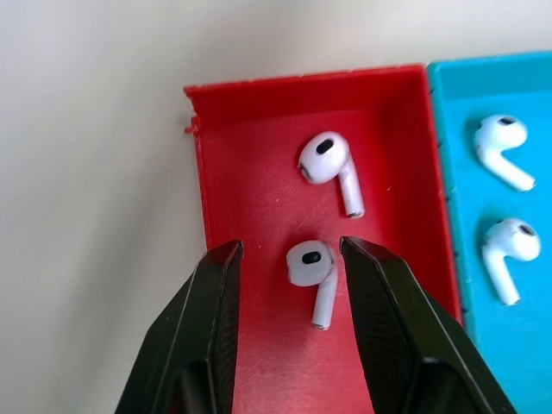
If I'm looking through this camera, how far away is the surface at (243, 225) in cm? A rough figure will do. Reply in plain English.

Roughly 14 centimeters from the viewpoint.

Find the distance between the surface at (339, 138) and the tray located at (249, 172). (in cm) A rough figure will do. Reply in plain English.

Just about 4 centimeters.

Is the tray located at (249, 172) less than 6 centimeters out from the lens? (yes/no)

No.

